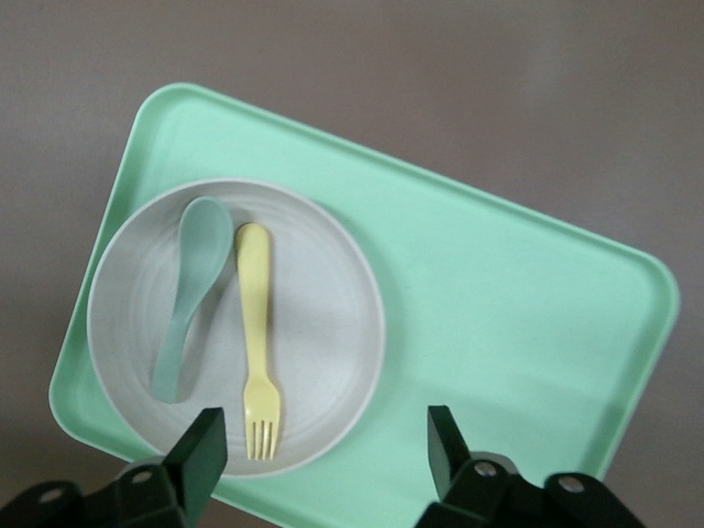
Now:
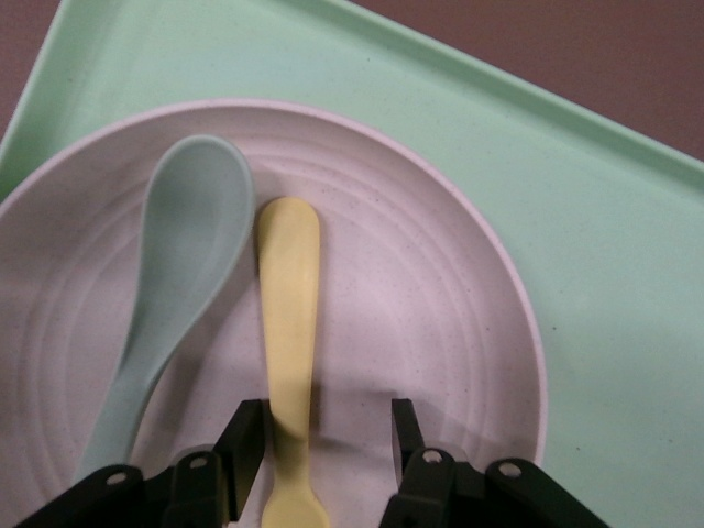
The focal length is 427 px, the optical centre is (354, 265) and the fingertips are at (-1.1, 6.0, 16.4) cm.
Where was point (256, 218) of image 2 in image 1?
[235, 235]
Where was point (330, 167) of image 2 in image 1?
[273, 206]
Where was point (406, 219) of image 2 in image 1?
[316, 231]
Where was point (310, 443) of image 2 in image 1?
[267, 351]
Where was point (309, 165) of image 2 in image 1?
[262, 205]
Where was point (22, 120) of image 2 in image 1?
[117, 192]
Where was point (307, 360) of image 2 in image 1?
[266, 308]
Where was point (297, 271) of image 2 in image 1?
[258, 262]
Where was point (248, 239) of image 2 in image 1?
[230, 250]
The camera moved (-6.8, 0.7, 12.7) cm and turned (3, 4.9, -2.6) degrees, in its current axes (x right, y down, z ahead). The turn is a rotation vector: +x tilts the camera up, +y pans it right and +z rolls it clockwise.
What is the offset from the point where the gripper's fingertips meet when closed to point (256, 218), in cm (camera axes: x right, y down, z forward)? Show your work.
In image 1: (235, 235)
Lens distortion: small
With the camera's turn undone = (235, 235) rotated by (-3, -4.9, 2.6) degrees = (196, 251)
Disparity in x = 196 - 256 = -60 px
Pixels from centre = 196 - 354 = -158 px
Depth = (focal length × move right - pixels from centre × move ahead) / disparity = (427 × (-6.8) - (-158) × 12.7) / (-60) = (-2903.6 - (-2006.6)) / (-60) = -897 / (-60) = 14.9 cm
Right of the camera = (x - centre x) × depth / focal length = (256 - 354) × 14.9 / 427 = -3.4 cm
Down from the camera = (y - centre y) × depth / focal length = (218 - 265) × 14.9 / 427 = -1.6 cm
From the fingertips = (right, down, depth) - fingertips = (-3.4, -1.6, 14.9) - (-1.1, 6.0, 16.4) = (-2.3, -7.6, -1.5) cm
Between the fingers? no
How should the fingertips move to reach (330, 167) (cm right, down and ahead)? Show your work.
In image 1: (273, 206)
Lens distortion: small
With the camera's turn undone = (273, 206) rotated by (-3, -4.9, 2.6) degrees = (237, 223)
Disparity in x = 237 - 330 = -93 px
Pixels from centre = 237 - 354 = -117 px
Depth = (focal length × move right - pixels from centre × move ahead) / disparity = (427 × (-6.8) - (-117) × 12.7) / (-93) = (-2903.6 - (-1485.9)) / (-93) = -1417.7 / (-93) = 15.2 cm
Right of the camera = (x - centre x) × depth / focal length = (330 - 354) × 15.2 / 427 = -0.9 cm
Down from the camera = (y - centre y) × depth / focal length = (167 - 265) × 15.2 / 427 = -3.5 cm
From the fingertips = (right, down, depth) - fingertips = (-0.9, -3.5, 15.2) - (-1.1, 6.0, 16.4) = (0.2, -9.5, -1.2) cm
Between the fingers? no
